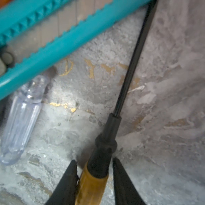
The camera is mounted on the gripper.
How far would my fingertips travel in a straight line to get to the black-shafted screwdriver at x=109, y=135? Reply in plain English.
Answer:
The Euclidean distance from the gripper fingertips to the black-shafted screwdriver at x=109, y=135 is 3 centimeters.
